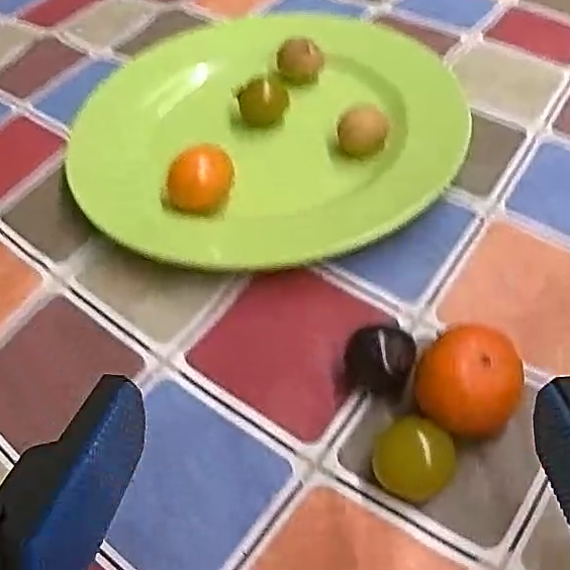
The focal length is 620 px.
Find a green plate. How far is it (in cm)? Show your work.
Position in the image: (303, 202)
Endpoints: (65, 162), (470, 122)
Apparent size = √((470 − 65)² + (162 − 122)²) = 407 px
Physical size ≈ 21.5 cm
Depth = focal length × physical size / apparent size = 620 × 21.5 / 407 = 32.8 cm
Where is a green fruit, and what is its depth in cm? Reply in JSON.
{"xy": [415, 458], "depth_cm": 19.5}
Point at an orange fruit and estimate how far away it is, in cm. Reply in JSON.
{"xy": [472, 371], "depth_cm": 20.5}
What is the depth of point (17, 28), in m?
0.48
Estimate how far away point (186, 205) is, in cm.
28.5
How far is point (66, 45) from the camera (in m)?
0.44
